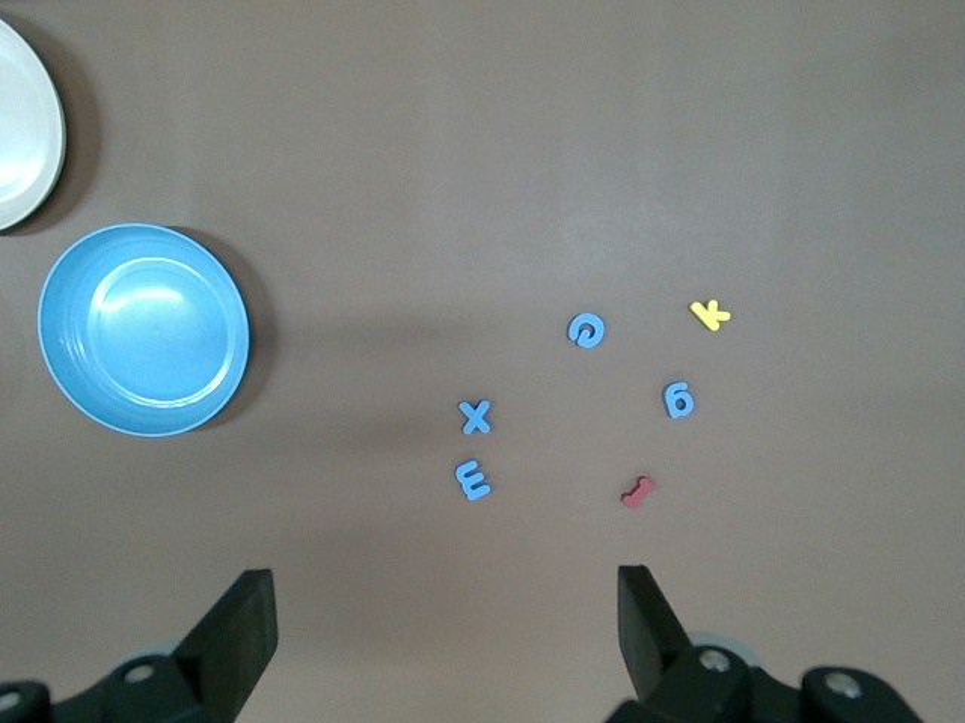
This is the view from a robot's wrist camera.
Q1. the blue plate at pixel (142, 320) how wide
Give it in centimetres. Return JSON.
A1. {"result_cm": 20}

Q2. How far into the scene is the blue plate at pixel (142, 320), counting from the camera (centimetres)? Return JSON.
A2. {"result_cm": 55}

